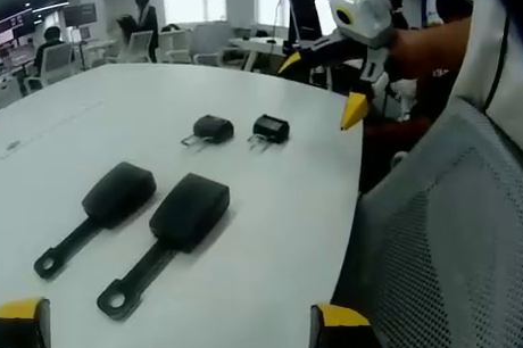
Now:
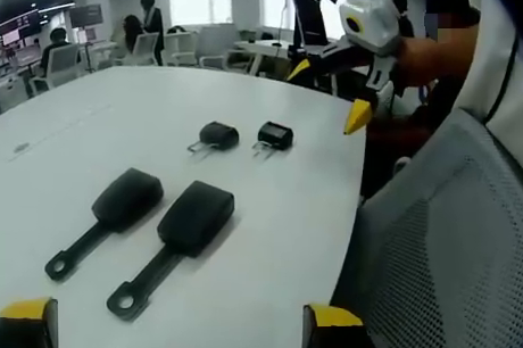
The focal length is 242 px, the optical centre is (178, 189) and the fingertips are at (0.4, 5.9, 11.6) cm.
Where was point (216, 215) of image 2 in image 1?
[211, 209]
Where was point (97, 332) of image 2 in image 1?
[88, 331]
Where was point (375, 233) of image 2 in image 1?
[375, 226]
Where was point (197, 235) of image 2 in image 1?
[191, 229]
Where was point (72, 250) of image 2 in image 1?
[61, 247]
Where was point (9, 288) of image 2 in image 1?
[1, 286]
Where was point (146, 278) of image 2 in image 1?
[137, 275]
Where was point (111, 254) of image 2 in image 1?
[102, 250]
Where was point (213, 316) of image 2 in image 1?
[209, 314]
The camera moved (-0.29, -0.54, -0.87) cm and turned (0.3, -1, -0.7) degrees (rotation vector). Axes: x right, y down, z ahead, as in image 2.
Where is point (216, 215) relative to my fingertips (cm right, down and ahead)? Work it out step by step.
Match in image 1: (211, 209)
Lens distortion: small
Without the rotation = (211, 209) rotated by (-0.3, 1, 0.7) degrees = (215, 211)
Disparity in y = 211 - 215 = -4 px, too small to triangulate
Estimated depth: about 22.4 cm
Right of the camera = (x - centre x) * depth / focal length = (216 - 178) * 22.4 / 242 = 3.5 cm
Down from the camera = (y - centre y) * depth / focal length = (215 - 189) * 22.4 / 242 = 2.4 cm
From the fingertips = (right, down, depth) - fingertips = (3.5, 2.4, 22.4) - (0.4, 5.9, 11.6) = (3.1, -3.5, 10.8) cm
Between the fingers? no
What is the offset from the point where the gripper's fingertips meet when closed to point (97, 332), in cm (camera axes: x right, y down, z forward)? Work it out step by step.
Match in image 1: (88, 331)
Lens distortion: too large to triangulate
Estimated depth: about 16.8 cm
Right of the camera: about -6.7 cm
Down from the camera: about 12.0 cm
From the fingertips = (right, down, depth) - fingertips = (-6.7, 12.0, 16.8) - (0.4, 5.9, 11.6) = (-7.1, 6.1, 5.2) cm
Between the fingers? no
